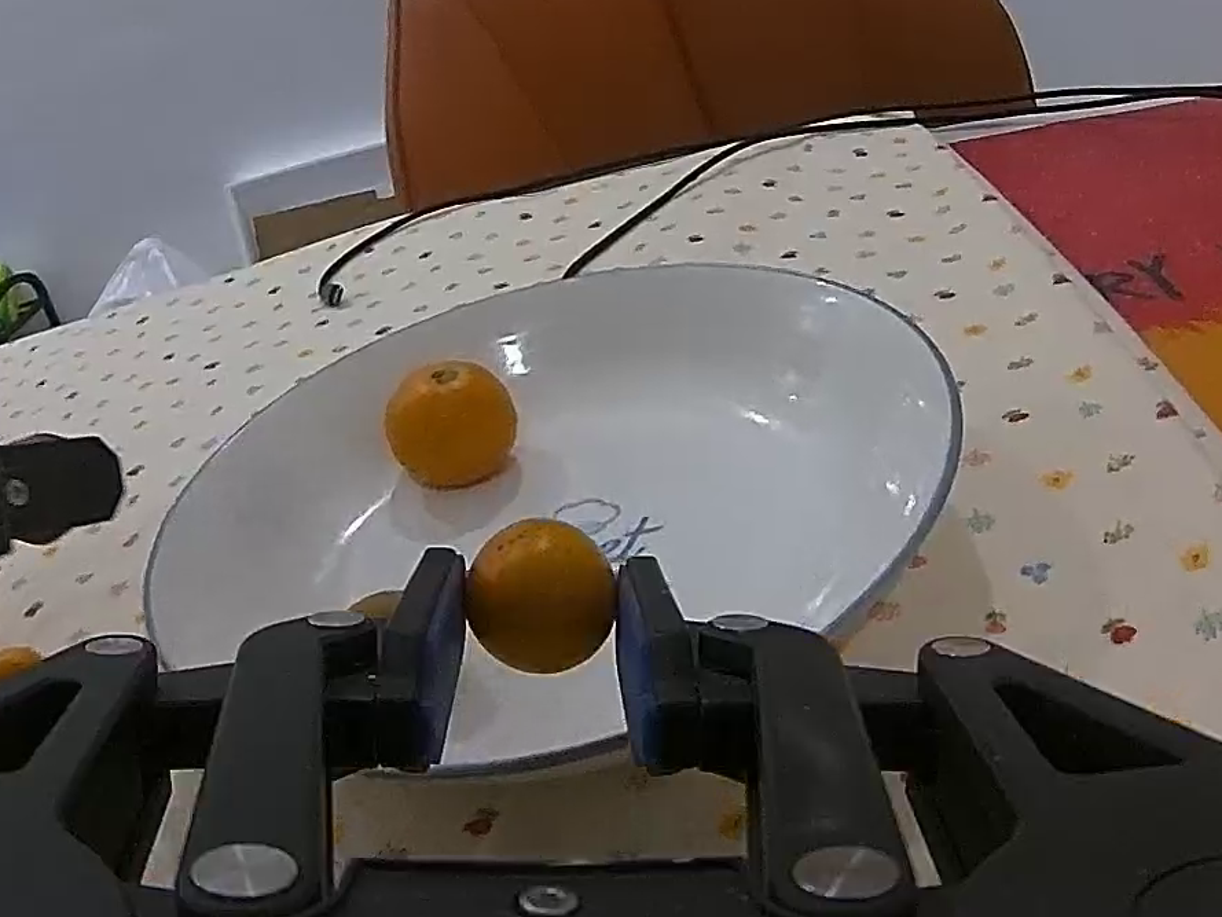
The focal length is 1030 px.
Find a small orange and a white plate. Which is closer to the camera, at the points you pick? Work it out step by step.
Small orange: pixel (536, 586), depth ~ 12.7 cm
White plate: pixel (759, 431), depth ~ 28.6 cm
Comparison: 12.7 < 28.6
Closer to the camera: small orange
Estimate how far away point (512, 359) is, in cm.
33.4
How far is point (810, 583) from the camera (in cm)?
22.4
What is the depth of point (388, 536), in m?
0.295
